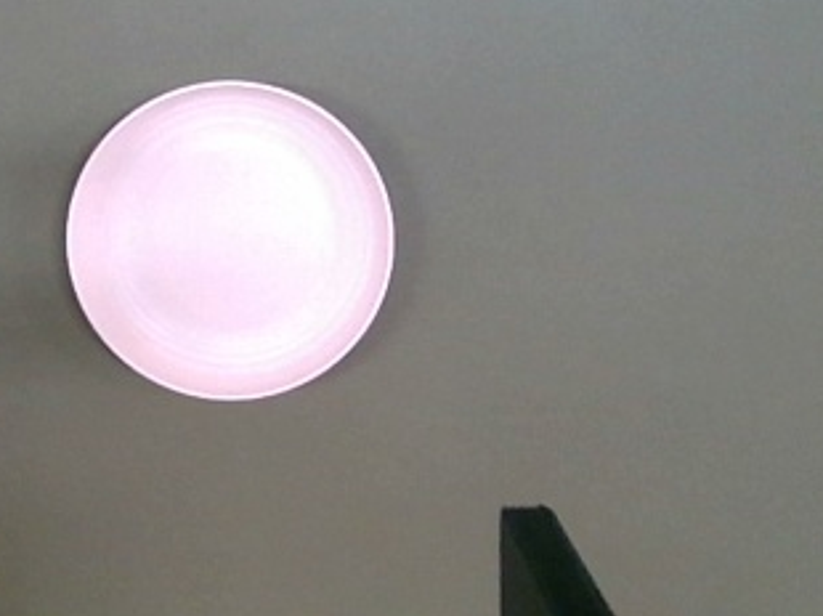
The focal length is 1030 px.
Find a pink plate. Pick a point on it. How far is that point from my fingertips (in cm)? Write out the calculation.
Where the fingertips would meet: at (198, 529), depth ≈ 16.4 cm
Pink plate: at (226, 232), depth ≈ 63.4 cm
Ahead = object depth − fingertip depth = 63.4 − 16.4 = 47.0 cm
Right of the fingertips ≈ -1.3 cm
Down from the fingertips ≈ -1.3 cm
Total distance = √(ahead² + right² + down²) = √(47.0² + (-1.3)² + (-1.3)²) = 47.0 cm
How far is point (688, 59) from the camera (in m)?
0.628
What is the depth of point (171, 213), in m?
0.631
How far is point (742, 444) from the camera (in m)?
0.666
